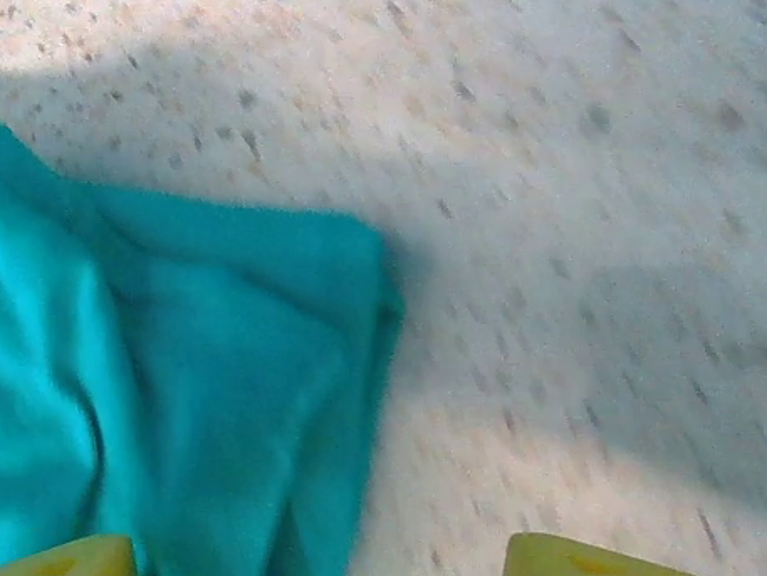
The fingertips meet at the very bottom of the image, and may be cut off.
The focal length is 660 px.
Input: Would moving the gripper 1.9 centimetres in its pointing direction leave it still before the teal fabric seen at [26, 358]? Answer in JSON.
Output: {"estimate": true}
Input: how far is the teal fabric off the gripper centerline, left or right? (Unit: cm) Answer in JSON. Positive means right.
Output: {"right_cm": -5.1}
